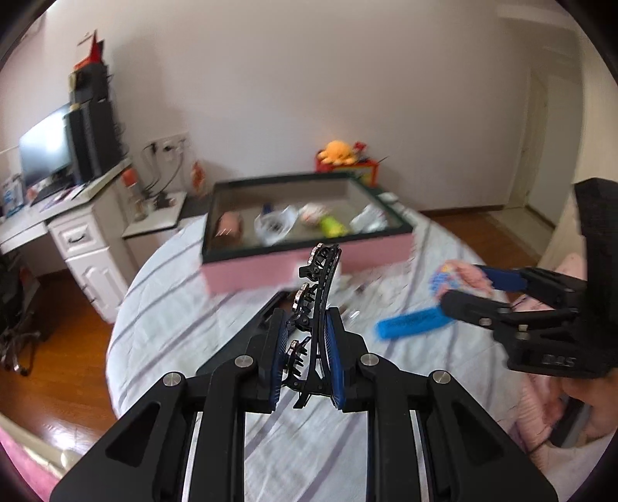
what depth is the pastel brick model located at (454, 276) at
Looks like 14.6cm.
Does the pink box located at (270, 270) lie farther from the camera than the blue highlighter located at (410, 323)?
yes
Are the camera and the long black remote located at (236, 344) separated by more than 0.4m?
no
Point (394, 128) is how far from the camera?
Maybe 137.0cm.
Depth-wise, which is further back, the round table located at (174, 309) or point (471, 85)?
Probably point (471, 85).
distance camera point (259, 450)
13.6cm from the camera.
